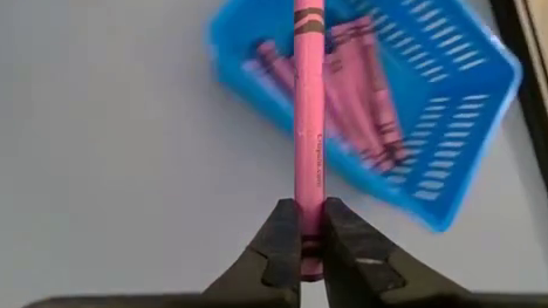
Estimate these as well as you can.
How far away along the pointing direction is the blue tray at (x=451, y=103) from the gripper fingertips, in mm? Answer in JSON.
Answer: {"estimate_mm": 143}
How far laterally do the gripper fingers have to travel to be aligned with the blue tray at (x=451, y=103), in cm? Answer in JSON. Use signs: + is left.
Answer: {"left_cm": -10.1}
